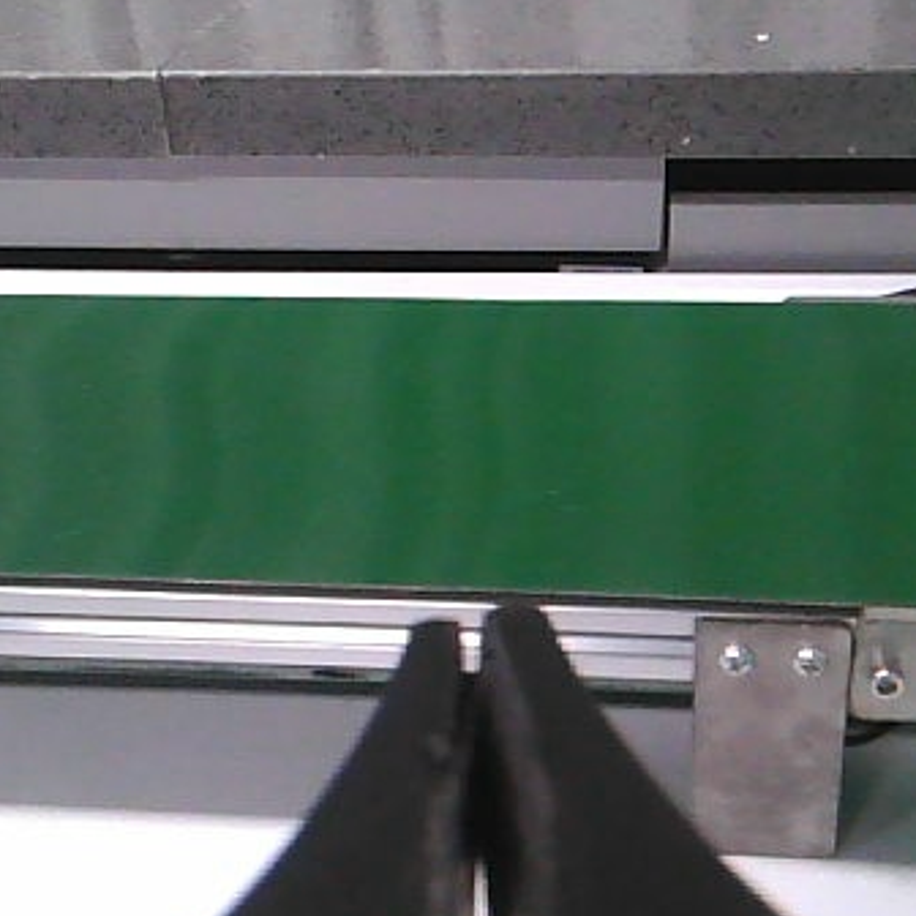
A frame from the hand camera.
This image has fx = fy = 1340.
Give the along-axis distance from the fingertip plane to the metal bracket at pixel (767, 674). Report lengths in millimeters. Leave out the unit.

154

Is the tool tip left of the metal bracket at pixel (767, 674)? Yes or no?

yes

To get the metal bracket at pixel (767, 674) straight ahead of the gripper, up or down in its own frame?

down

